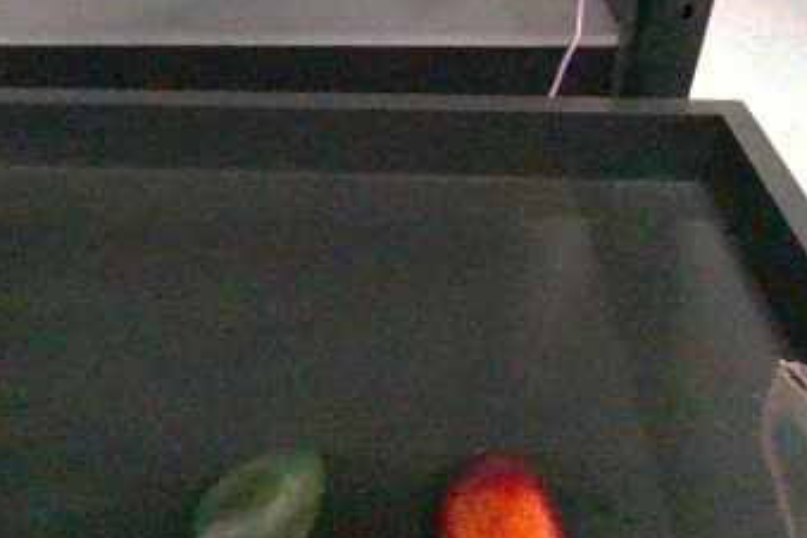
What is the Euclidean distance from the gripper fingertips to the red-and-yellow elongated fruit? Tell me briefly. Answer: The red-and-yellow elongated fruit sits 435 mm from the gripper's fingertips.
